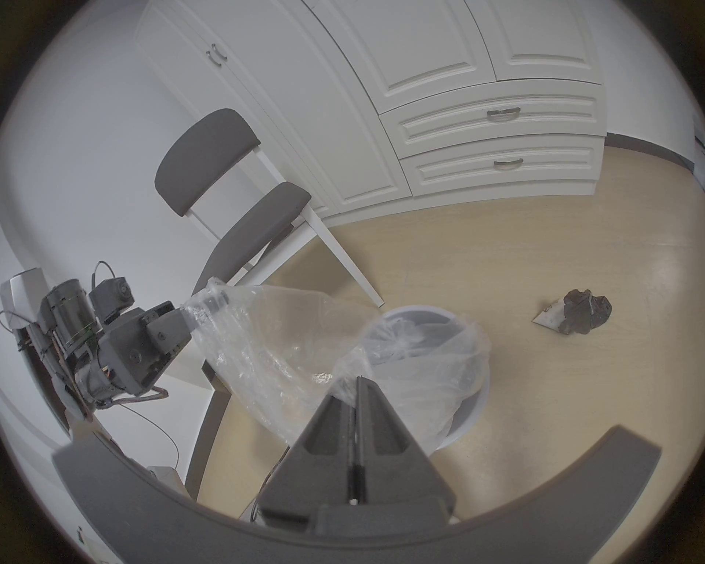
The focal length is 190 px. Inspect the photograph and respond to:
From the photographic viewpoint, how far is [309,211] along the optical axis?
37.6cm

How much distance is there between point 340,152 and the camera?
2.261 feet

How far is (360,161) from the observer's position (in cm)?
70.2

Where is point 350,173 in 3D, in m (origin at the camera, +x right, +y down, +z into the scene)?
(-0.008, -0.478, 0.766)

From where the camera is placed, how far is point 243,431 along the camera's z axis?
0.609 metres

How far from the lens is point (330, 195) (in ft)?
2.988

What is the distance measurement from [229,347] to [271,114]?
0.908 metres

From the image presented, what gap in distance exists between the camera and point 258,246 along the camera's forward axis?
0.351m

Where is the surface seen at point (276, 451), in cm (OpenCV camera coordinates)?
(-26.4, 58.7, 49.7)

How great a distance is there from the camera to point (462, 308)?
19.54 inches

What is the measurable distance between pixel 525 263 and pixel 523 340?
0.241 metres

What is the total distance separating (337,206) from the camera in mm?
960

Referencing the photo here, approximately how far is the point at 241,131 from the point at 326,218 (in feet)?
2.156

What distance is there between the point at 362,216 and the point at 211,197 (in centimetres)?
92.1

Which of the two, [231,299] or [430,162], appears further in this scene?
[430,162]

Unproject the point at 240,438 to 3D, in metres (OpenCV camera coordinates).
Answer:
(-0.478, 0.662, 0.591)

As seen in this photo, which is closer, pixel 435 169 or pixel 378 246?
pixel 435 169

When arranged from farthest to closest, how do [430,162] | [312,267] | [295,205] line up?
[312,267] → [430,162] → [295,205]

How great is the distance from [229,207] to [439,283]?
1.245 m

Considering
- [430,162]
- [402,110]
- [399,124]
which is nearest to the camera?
[402,110]

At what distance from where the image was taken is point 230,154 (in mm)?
484

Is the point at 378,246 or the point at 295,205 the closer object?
the point at 295,205

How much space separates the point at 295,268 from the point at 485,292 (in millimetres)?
933
